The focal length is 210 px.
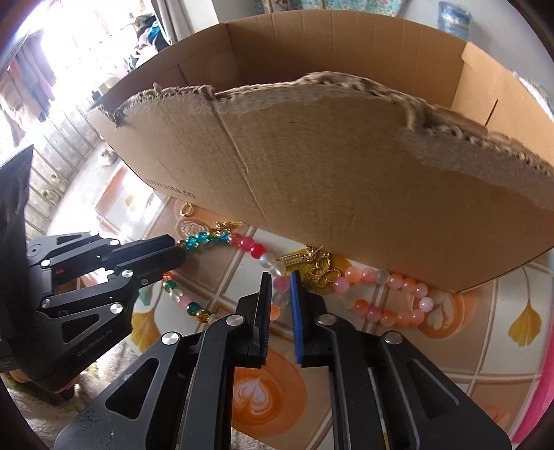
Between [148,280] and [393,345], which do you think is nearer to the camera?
[393,345]

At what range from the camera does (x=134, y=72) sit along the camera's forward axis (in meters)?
0.131

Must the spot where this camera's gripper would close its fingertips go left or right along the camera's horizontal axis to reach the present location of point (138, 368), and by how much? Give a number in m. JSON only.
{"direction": "left", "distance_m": 0.047}

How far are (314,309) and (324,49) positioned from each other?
0.838 ft

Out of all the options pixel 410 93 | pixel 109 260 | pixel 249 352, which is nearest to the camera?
pixel 249 352

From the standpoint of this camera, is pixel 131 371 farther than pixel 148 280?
No

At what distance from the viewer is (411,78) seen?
159mm

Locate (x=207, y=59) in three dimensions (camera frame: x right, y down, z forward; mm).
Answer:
(-96, -214, 196)

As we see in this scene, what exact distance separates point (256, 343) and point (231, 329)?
0.034ft

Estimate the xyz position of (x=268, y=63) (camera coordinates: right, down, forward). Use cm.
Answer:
(-1.9, -21.6, 22.1)

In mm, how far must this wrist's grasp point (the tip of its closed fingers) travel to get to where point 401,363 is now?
88

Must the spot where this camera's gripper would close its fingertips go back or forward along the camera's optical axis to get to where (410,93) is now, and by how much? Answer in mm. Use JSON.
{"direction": "forward", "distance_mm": 47}

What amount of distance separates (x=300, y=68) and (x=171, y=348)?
29.2 cm

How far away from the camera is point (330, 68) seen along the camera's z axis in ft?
0.646

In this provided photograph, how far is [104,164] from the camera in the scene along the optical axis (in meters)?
1.172

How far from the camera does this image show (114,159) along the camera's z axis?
46.27 inches

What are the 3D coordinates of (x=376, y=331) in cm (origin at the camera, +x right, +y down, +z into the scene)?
(6.3, 7.0, 12.2)

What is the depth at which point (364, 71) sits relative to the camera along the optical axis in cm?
18.2

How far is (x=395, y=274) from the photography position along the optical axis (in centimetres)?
12.8

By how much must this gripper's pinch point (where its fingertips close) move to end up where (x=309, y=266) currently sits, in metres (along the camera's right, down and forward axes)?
(0.017, -0.010, 0.016)

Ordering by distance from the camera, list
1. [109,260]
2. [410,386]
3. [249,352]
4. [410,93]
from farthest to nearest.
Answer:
[410,93], [109,260], [249,352], [410,386]

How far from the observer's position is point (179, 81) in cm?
18.6

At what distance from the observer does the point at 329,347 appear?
66 millimetres

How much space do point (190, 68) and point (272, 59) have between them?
4.12 inches

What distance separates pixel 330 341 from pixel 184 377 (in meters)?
0.053

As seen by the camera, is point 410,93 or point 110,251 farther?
point 410,93
